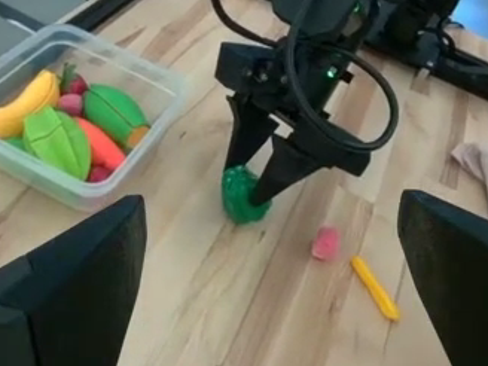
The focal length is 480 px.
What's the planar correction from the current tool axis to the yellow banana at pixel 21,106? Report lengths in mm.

209mm left; 81mm down

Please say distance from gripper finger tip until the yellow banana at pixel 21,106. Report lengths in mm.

412mm

